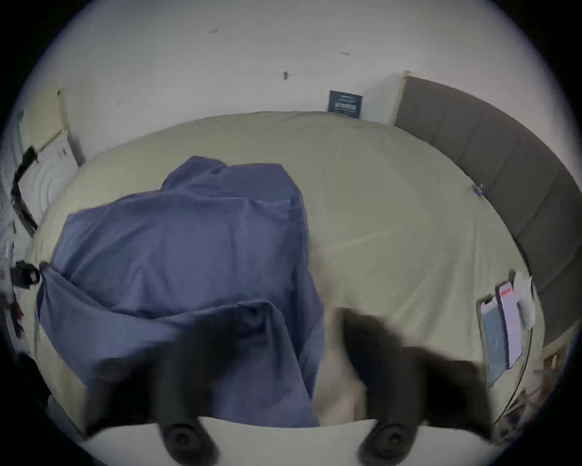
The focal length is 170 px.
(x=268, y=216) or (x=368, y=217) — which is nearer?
(x=368, y=217)

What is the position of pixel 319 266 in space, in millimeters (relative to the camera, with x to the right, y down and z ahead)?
(29, 34, 174)

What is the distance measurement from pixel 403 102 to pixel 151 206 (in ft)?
3.408

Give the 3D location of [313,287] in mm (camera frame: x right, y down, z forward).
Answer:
(23, 54, 168)

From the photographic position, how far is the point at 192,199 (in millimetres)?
251

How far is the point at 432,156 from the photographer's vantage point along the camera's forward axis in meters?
0.371

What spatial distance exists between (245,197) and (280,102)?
0.720 metres

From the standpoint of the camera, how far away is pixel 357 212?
221 mm

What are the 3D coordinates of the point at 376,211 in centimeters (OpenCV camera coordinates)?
(12.1, -3.1, 22.3)

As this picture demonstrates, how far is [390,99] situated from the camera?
2.086ft

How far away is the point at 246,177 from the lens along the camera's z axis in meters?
0.285

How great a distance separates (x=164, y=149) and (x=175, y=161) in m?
0.164

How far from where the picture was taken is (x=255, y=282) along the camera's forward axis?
0.623 ft

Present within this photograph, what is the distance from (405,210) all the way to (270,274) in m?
0.218

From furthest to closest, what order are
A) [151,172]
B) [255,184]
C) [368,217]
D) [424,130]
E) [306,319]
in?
[424,130] → [151,172] → [255,184] → [368,217] → [306,319]

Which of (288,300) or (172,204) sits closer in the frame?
(288,300)

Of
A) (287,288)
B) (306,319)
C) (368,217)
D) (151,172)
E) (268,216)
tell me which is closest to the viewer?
(306,319)

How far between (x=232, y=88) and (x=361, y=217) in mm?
851

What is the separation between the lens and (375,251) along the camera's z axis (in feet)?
0.598

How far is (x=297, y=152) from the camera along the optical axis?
334 mm

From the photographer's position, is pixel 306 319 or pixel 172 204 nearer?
pixel 306 319

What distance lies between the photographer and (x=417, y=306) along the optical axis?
5.49 inches

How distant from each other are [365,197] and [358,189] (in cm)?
1.9
